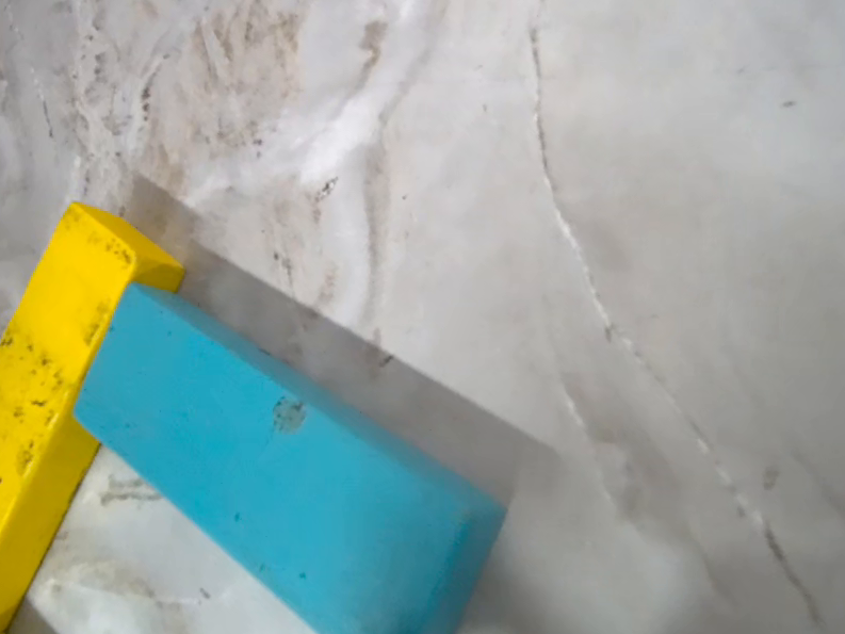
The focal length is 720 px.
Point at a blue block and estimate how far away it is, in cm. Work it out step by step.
Position in the image: (327, 504)
Opposite edges: (232, 555), (334, 398)
Span in the image = √((334 - 232)² + (555 - 398)²) = 187 px
Physical span ≈ 3.1 cm
Distance from the camera = focal length × physical span / span in the image = 720 × 3.1 / 187 = 11.9 cm
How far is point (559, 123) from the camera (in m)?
0.13
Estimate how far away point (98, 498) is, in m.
0.16
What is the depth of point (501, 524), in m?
0.12
